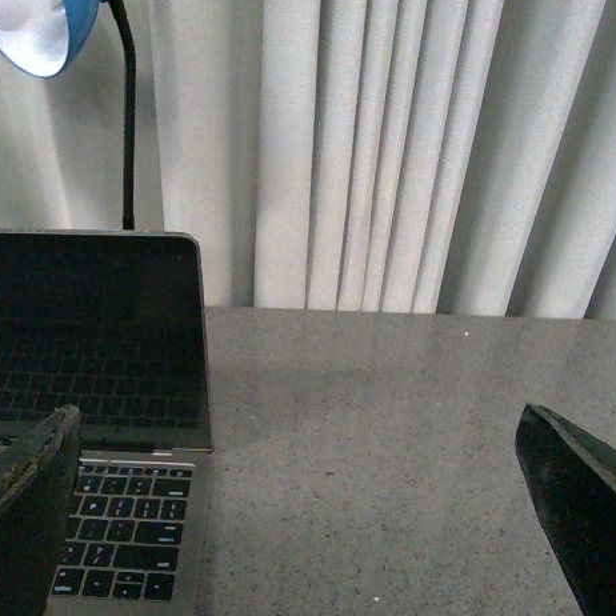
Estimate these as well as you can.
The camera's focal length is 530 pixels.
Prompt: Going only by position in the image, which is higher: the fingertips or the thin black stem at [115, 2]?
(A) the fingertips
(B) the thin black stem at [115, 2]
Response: (B)

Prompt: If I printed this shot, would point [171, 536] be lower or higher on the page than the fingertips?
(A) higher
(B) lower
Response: (B)

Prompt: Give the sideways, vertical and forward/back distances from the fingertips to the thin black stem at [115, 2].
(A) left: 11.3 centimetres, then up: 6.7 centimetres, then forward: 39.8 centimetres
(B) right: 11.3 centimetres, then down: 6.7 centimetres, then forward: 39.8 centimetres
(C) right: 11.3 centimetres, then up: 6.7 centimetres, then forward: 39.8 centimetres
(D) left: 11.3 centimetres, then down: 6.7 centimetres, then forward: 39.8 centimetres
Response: (A)

